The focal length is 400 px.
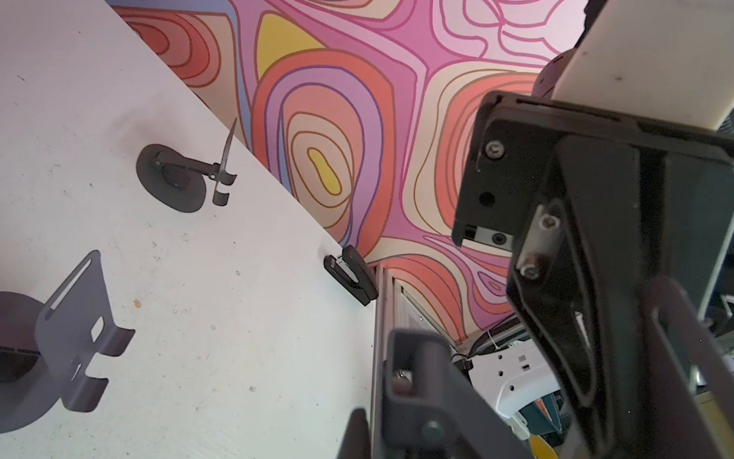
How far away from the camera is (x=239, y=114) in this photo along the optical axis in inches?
25.49

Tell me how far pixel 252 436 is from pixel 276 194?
0.331 m

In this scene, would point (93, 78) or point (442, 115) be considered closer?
point (93, 78)

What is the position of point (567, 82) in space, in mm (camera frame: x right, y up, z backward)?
(69, 47, -133)

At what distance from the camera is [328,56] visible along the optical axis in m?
0.587

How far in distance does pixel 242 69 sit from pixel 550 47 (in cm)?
46.2

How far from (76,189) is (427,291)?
62.6 centimetres

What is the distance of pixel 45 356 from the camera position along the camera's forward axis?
0.714ft

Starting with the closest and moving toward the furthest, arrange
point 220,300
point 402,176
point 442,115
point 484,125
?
point 484,125, point 220,300, point 442,115, point 402,176

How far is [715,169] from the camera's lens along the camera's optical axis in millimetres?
113

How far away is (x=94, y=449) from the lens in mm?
281

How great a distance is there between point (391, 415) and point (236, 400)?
0.360 metres

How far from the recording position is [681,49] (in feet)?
0.362

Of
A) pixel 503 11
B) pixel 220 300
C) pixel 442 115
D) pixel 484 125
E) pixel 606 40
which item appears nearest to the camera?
pixel 606 40

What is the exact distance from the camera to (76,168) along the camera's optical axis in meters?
0.369

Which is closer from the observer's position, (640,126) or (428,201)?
(640,126)

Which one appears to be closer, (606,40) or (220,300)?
(606,40)

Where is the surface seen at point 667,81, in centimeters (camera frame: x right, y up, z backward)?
(9.3, 4.3, -12.0)

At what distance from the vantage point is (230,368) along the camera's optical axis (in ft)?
1.313

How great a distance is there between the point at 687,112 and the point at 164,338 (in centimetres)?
38.9

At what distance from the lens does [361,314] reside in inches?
25.52

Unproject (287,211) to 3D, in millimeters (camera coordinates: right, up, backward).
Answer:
(-124, 28, -621)

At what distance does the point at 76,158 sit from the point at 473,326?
75.3cm
